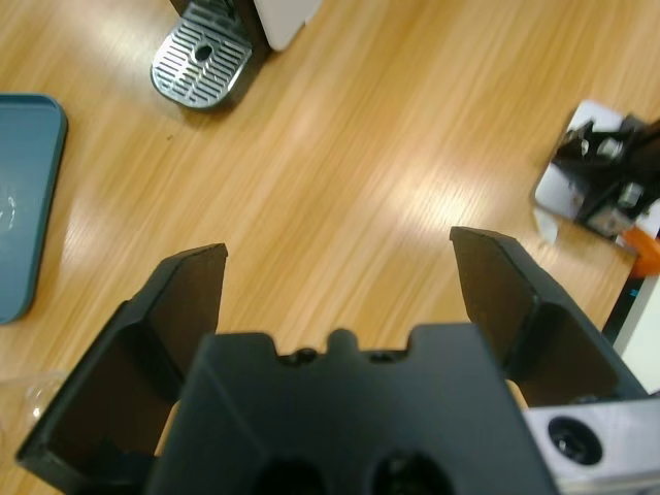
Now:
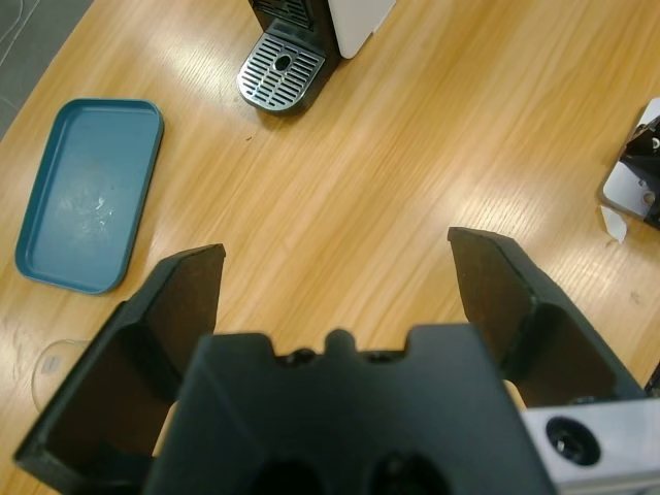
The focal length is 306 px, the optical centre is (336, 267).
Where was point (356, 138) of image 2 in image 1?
[292, 139]
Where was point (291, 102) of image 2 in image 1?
[215, 98]
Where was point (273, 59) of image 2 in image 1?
[193, 48]
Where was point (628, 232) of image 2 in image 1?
[559, 234]
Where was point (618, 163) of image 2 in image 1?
[549, 166]
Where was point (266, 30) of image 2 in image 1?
[182, 15]
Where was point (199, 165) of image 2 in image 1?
[112, 169]
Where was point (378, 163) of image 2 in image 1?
[318, 166]
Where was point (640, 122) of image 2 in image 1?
[570, 126]
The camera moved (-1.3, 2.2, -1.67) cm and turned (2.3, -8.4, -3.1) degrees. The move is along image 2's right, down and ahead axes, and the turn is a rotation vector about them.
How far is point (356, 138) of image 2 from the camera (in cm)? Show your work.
Same point in image 1: (292, 139)
Lens distortion: small
Corrected for the turn = (292, 139) rotated by (-2.3, 8.4, 3.1) degrees = (344, 153)
Disparity in y = 153 - 138 = 15 px
Pixels from centre = 153 - 267 = -114 px
Depth = (focal length × move down - pixels from centre × move ahead) / disparity = (306 × 2.2 - (-114) × (-1.67)) / 15 = (673.2 - 190.38) / 15 = 482.82 / 15 = 32.2 cm
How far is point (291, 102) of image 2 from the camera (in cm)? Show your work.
Same point in image 1: (215, 98)
Lens distortion: small
Corrected for the turn = (215, 98) rotated by (-2.3, 8.4, 3.1) degrees = (275, 116)
Disparity in x = 275 - 291 = -16 px
Pixels from centre = 275 - 336 = -61 px
Depth = (focal length × move right - pixels from centre × move ahead) / disparity = (306 × (-1.3) - (-61) × (-1.67)) / (-16) = (-397.8 - 101.87) / (-16) = -499.67 / (-16) = 31.2 cm
